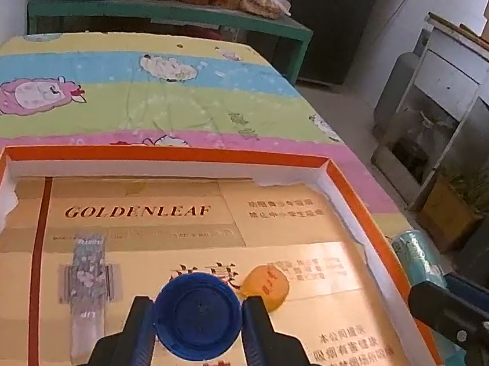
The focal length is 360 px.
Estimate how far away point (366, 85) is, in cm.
205.0
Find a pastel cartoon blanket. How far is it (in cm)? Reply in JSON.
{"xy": [92, 88], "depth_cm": 41.7}
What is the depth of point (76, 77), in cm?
43.5
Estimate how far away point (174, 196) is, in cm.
29.3
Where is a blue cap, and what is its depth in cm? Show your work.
Location: (196, 310)
Opposite edges: (190, 273), (205, 360)
Size in pixels = sqrt((205 - 190)^2 + (360 - 273)^2) = 88 px
Physical size ≈ 3.1 cm
Depth = focal length * physical size / size in pixels = 360 * 3.1 / 88 = 12.7 cm
